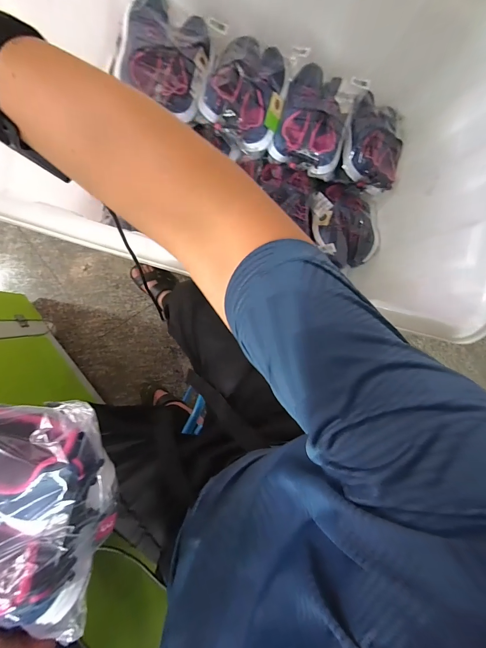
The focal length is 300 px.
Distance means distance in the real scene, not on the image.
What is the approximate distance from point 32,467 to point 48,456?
1.3 cm

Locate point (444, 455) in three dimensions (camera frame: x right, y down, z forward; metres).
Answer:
(0.090, 0.059, 0.133)

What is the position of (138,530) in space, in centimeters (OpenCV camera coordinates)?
(-17.4, 34.3, 49.3)

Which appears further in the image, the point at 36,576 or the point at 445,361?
the point at 445,361

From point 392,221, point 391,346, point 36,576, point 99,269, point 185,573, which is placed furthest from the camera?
point 99,269

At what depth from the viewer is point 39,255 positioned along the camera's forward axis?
1.002 m

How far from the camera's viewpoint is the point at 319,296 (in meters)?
0.167

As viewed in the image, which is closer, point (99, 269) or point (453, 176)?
point (453, 176)

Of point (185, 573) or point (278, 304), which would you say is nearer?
point (278, 304)

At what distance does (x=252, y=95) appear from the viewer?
29.26 inches

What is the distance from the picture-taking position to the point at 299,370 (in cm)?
16.2

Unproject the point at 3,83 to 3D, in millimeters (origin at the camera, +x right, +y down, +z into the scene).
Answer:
(-149, -149, 185)

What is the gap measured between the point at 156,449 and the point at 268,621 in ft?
1.184

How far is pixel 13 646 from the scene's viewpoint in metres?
0.241

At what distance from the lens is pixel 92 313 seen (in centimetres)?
103.0

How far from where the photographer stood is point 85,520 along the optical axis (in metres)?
0.253

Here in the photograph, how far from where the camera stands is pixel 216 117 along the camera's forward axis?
76.4 centimetres

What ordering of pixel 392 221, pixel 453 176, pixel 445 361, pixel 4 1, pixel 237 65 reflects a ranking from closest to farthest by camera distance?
pixel 4 1 < pixel 453 176 < pixel 237 65 < pixel 392 221 < pixel 445 361

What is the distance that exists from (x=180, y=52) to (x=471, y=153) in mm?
692

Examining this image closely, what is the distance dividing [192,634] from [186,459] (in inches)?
9.04

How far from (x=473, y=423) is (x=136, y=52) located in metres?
0.950

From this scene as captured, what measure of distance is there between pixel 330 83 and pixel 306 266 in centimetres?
87.6

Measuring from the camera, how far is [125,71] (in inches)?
27.88
